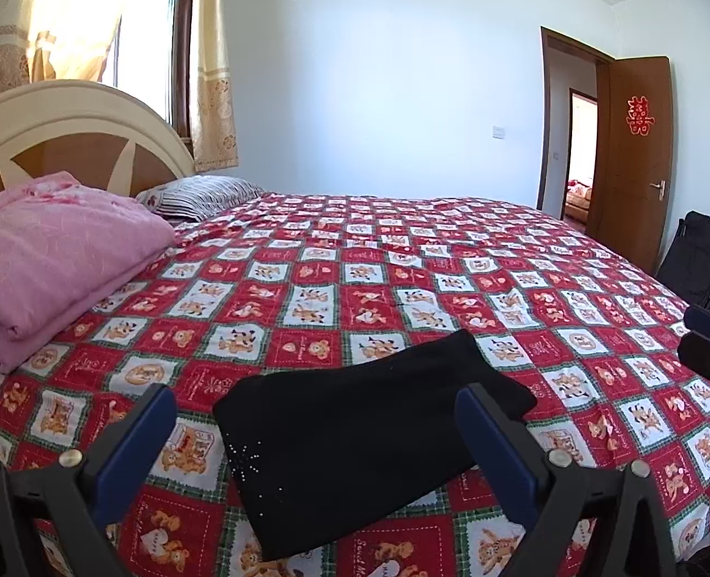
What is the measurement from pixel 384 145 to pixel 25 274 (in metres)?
2.329

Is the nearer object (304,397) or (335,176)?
(304,397)

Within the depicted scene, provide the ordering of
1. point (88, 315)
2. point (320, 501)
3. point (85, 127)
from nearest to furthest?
1. point (320, 501)
2. point (88, 315)
3. point (85, 127)

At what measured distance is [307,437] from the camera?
257 mm

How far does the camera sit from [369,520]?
0.215m

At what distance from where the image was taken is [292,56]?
196.3 centimetres

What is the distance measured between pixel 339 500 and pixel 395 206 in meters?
1.274

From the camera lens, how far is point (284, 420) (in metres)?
0.262

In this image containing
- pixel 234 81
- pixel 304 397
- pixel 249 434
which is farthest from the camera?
pixel 234 81

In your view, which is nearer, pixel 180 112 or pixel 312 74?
pixel 180 112

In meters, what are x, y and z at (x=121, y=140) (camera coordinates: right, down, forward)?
(-0.849, -0.561, 0.939)

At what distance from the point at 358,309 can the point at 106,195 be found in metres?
0.622

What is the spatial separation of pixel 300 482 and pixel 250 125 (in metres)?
2.460

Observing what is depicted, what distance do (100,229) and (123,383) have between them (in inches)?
13.53

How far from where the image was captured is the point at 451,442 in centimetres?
27.0

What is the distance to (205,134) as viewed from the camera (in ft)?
5.140

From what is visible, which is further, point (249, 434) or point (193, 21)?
point (193, 21)

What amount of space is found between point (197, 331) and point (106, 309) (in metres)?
0.208

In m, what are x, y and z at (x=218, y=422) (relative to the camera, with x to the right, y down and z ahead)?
(-0.113, 0.116, 0.253)

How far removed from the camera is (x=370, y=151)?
229.5cm

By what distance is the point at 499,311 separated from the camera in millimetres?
569

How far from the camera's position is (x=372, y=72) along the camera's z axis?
2.048m

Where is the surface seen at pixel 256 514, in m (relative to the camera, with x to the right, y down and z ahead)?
(-0.066, 0.165, 0.196)
